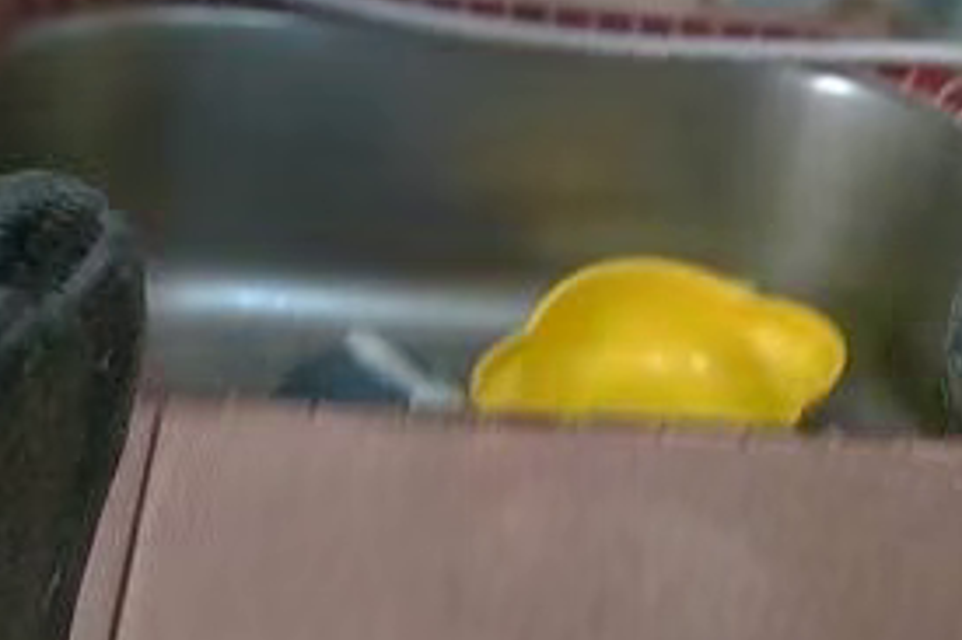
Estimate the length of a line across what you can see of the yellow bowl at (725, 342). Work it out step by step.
Actual size ≈ 12.9 cm
Opposite edges: (518, 332), (843, 349)
Size in the image = √((843 - 518)² + (349 - 332)²) = 325 px
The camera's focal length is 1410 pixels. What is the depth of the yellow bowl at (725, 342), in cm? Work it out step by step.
Distance from the camera = focal length × actual size / size in the image = 1410 × 12.9 / 325 = 56.0 cm
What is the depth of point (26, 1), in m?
0.568
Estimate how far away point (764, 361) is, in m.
0.567
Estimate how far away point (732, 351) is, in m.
0.573
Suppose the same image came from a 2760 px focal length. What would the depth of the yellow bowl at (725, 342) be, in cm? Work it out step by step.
Distance from the camera = focal length × actual size / size in the image = 2760 × 12.9 / 325 = 109.6 cm
